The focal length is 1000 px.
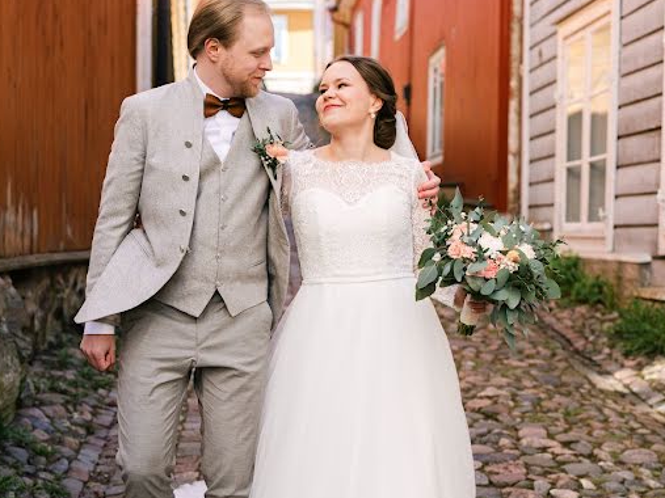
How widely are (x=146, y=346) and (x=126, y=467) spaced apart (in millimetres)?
368

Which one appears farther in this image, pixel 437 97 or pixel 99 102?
pixel 437 97

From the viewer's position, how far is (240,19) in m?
2.97

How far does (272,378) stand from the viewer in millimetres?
3031

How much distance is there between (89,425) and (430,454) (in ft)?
9.82

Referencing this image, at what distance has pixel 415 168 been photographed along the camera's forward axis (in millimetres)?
3177

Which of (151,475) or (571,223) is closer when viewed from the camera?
(151,475)

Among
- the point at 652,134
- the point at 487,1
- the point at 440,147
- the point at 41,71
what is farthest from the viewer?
the point at 440,147

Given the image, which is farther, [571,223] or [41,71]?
[571,223]

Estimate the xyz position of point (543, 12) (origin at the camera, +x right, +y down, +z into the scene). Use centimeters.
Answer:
(203, -228, 998)

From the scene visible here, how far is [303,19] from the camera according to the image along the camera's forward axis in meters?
39.0

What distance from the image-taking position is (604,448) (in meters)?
5.23

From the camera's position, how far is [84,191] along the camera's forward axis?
7061 millimetres

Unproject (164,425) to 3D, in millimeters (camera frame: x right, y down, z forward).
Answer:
(-505, 531, 2962)

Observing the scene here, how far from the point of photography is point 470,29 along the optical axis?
41.1 feet

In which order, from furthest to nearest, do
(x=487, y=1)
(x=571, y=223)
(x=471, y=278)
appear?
(x=487, y=1), (x=571, y=223), (x=471, y=278)

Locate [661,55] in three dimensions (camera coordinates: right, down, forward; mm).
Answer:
(2268, -1331, 7192)

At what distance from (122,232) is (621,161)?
565 centimetres

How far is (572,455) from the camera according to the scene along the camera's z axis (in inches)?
202

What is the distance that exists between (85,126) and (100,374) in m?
1.84

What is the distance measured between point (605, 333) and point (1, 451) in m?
4.68

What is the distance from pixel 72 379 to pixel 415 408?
3.58 meters

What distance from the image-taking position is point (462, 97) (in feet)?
42.2
